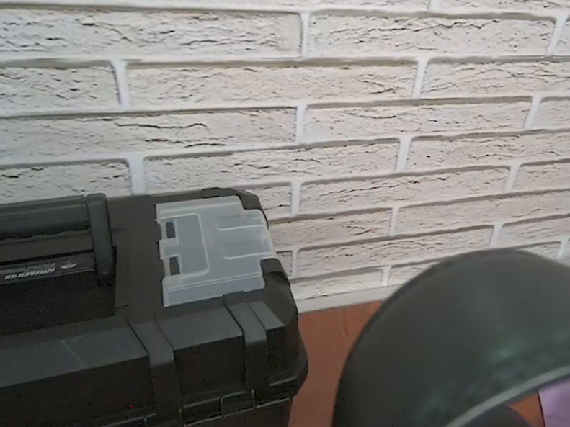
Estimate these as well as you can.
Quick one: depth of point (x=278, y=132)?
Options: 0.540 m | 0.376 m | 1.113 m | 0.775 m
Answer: 0.540 m
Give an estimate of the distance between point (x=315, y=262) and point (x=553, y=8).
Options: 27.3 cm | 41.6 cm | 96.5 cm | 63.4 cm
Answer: 41.6 cm
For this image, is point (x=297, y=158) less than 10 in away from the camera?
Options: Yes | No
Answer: No
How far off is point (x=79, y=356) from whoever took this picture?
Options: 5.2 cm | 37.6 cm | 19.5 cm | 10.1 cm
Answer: 37.6 cm
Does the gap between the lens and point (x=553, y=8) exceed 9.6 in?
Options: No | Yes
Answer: Yes
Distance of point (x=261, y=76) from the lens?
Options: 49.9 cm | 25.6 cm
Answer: 49.9 cm
